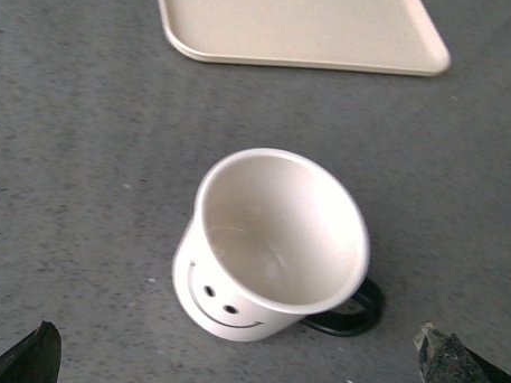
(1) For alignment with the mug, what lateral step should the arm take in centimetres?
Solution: right 5 centimetres
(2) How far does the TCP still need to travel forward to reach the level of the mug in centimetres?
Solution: 20 centimetres
